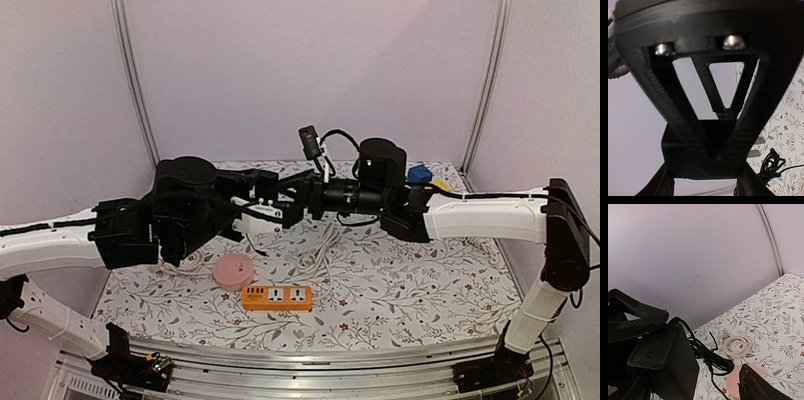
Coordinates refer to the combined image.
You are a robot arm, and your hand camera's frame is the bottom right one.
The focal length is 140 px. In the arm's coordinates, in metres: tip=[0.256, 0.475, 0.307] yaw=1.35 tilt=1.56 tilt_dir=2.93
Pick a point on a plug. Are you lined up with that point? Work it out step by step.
Plug: pixel (665, 365)
Going straight down, the gripper lands at: (693, 372)
Error right in the image ≈ 0.003 m
Error up in the image ≈ -0.019 m, after correcting for the viewing angle (in raw pixels, the point is above the landing spot)
Image right, in the arm's axes = (cos(yaw), sin(yaw)) = (cos(1.35), sin(1.35)) = (0.219, 0.976)
Image up, in the arm's axes = (-sin(yaw), cos(yaw)) = (-0.976, 0.219)
Move = error right × image right + error up × image up = 0.003 × (0.219, 0.976) + (-0.019) × (-0.976, 0.219) = (0.019, -0.001) m
Goal = tip + move = (0.256, 0.475) + (0.019, -0.001) = (0.275, 0.474) m
Distance to move = √(0.019² + (-0.001)²) = 0.019 m
Lined up (within 0.02 m)? 0.019 < 0.02, so yes
